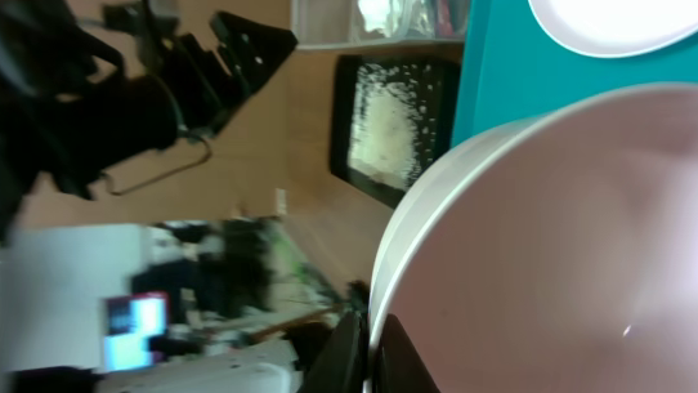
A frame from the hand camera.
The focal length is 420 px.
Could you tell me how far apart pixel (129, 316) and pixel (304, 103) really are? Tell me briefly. Just about 2544 mm.
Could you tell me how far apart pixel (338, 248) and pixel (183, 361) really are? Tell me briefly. Just about 352 mm.
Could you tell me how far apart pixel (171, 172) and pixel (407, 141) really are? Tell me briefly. Just about 603 mm.
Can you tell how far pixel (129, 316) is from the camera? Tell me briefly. 2813 mm or so.
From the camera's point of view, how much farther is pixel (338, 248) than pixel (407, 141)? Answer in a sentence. Pixel (338, 248) is farther by 218 mm.
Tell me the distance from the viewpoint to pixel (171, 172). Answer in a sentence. It's 930 mm away.
